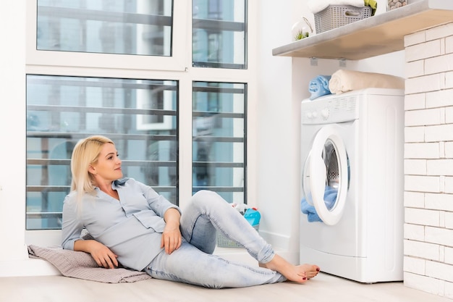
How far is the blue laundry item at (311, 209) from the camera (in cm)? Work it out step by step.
Endpoints: (300, 202), (335, 202)
True size ≈ 16.7 cm
Size in pixels = 335 − 300 = 35 px
Focal length ≈ 690 px
Depth = focal length × true size / size in pixels = 690 × 16.7 / 35 = 329.2 cm
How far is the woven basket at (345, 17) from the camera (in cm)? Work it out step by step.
Endpoints: (315, 24), (370, 7)
True size ≈ 28.1 cm
Size in pixels = √((370 − 315)² + (24 − 7)²) = 58 px
Depth = focal length × true size / size in pixels = 690 × 28.1 / 58 = 334.3 cm
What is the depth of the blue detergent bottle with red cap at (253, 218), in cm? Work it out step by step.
Endpoints: (252, 208), (252, 226)
True size ≈ 10.5 cm
Size in pixels = 226 − 208 = 18 px
Depth = focal length × true size / size in pixels = 690 × 10.5 / 18 = 402.5 cm
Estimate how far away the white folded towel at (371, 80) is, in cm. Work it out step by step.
Endpoints: (328, 84), (404, 79)
True size ≈ 35.8 cm
Size in pixels = √((404 − 328)² + (84 − 79)²) = 76 px
Depth = focal length × true size / size in pixels = 690 × 35.8 / 76 = 325.0 cm
